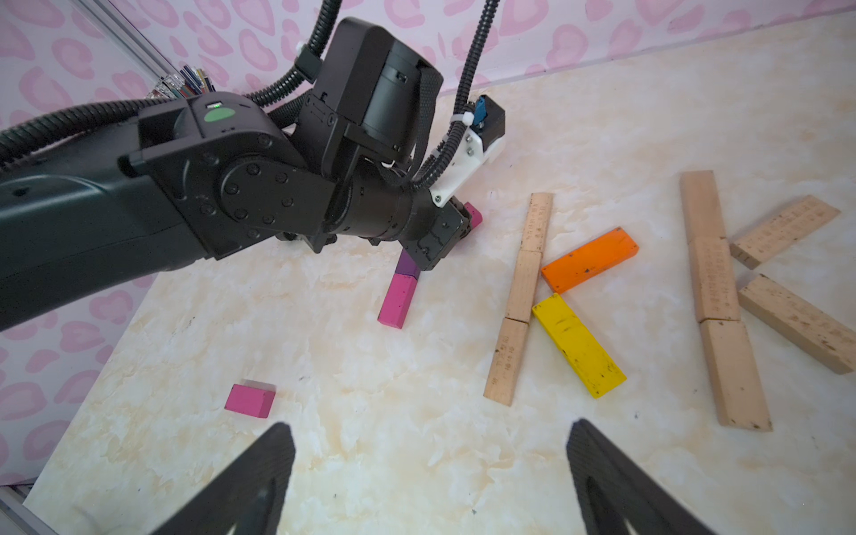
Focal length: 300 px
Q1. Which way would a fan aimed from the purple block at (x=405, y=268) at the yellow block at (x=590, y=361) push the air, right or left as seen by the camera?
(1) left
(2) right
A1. (2) right

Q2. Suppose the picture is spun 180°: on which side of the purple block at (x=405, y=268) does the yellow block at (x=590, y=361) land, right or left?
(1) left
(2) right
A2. (1) left

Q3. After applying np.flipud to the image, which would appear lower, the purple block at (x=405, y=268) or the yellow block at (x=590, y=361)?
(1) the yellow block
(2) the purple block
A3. (2) the purple block

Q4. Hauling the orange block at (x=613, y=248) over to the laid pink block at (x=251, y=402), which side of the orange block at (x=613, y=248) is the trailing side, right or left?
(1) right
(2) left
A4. (1) right

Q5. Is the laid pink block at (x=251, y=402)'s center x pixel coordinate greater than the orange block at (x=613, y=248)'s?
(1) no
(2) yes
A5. (1) no

